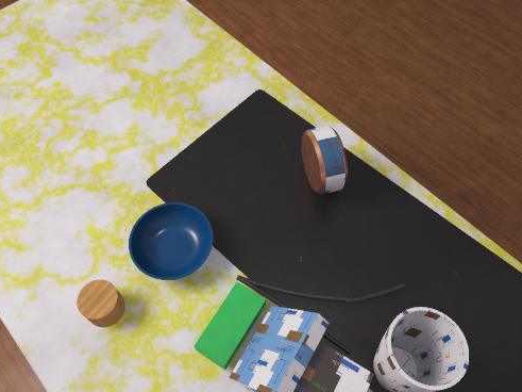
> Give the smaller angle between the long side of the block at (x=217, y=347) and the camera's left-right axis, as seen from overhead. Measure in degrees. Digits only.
58
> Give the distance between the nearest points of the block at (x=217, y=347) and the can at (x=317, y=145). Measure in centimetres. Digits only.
15.3
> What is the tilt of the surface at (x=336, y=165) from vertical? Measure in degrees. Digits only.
45
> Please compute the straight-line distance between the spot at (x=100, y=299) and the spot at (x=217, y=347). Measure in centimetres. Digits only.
14.2
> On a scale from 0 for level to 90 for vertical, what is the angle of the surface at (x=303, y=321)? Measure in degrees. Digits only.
52
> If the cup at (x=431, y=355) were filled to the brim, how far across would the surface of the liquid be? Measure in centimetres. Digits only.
6.6
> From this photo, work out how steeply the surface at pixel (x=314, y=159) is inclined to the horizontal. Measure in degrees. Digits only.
88
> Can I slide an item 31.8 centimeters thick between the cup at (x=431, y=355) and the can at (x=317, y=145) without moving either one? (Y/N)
N
